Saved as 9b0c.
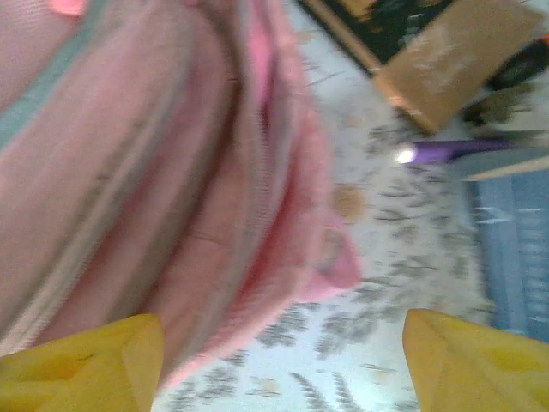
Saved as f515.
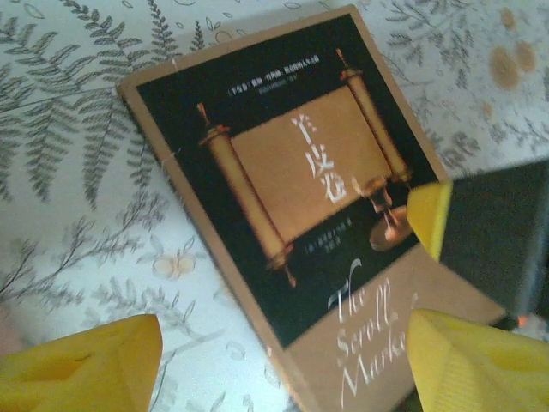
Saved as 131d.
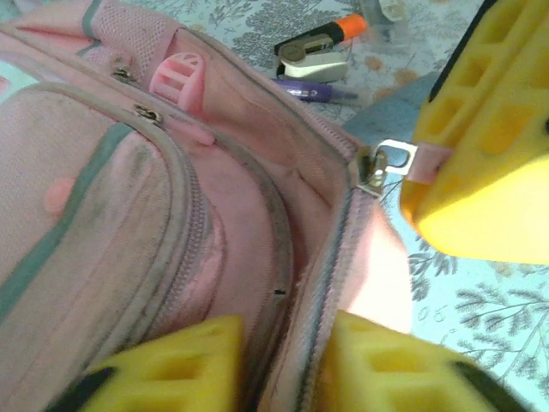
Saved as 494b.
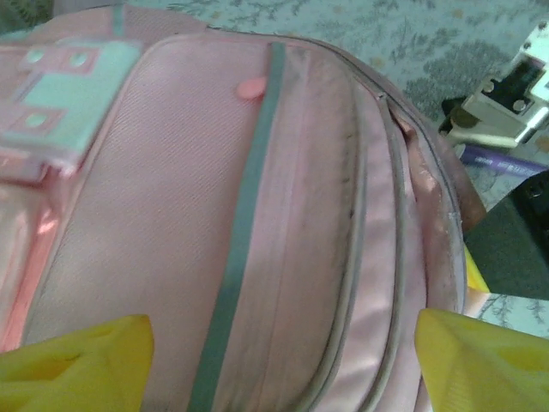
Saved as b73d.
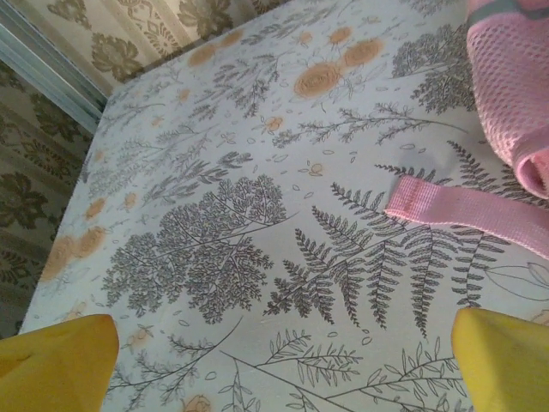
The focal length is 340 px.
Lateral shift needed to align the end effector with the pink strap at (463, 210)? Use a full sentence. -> Laterally, the pink strap at (463, 210) lies away from the gripper tips by 9 cm right.
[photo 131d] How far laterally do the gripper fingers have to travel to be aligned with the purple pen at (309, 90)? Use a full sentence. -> With respect to the gripper tips, the lateral displacement of the purple pen at (309, 90) is 3 cm right.
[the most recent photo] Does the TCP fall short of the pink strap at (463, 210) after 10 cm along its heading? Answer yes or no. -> No
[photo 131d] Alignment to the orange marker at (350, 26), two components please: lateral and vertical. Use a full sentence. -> The lateral and vertical move bringing the gripper in line with the orange marker at (350, 26) is 7 cm right and 9 cm up.
